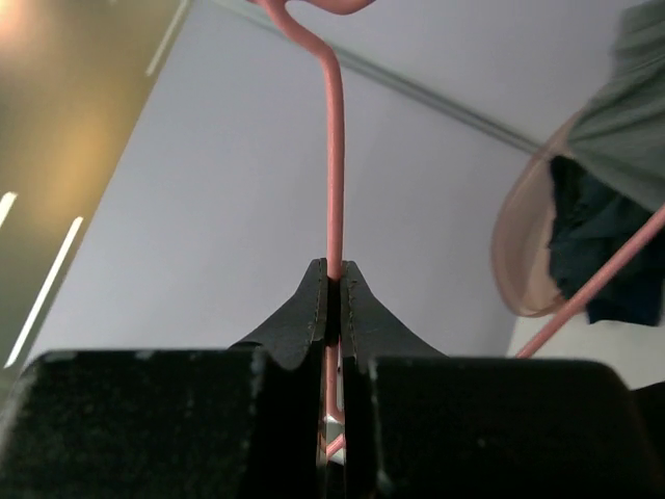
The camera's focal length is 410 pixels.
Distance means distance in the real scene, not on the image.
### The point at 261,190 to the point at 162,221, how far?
roughly 0.214 meters

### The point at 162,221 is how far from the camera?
It's roughly 0.834 meters from the lens.

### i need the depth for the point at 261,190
I'd estimate 0.876 meters.

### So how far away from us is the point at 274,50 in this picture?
Around 0.929 meters.

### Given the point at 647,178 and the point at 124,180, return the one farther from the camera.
The point at 124,180 is further away.

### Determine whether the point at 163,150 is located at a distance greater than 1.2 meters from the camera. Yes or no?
no

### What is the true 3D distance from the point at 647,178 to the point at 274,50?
Estimated: 0.794 meters.

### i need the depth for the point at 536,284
It's about 0.817 meters away.

